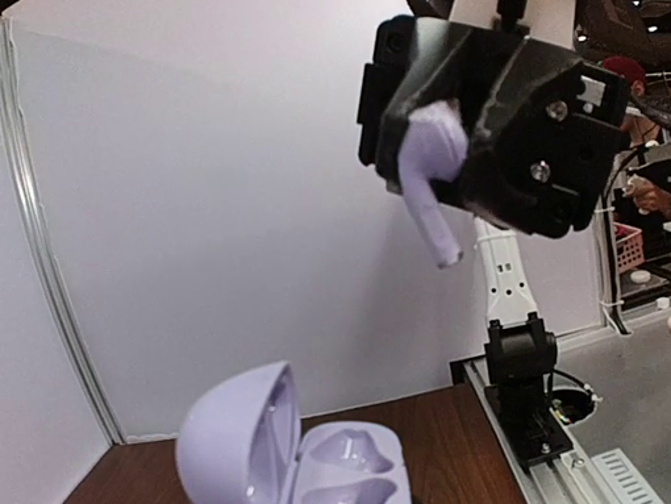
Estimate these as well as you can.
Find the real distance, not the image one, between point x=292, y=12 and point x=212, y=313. Looks like 0.539 metres.
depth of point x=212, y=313 Its depth is about 0.758 metres.
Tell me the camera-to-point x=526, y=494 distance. I'd say 0.393 metres.
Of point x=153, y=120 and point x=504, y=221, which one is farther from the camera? Point x=153, y=120, I'd say.
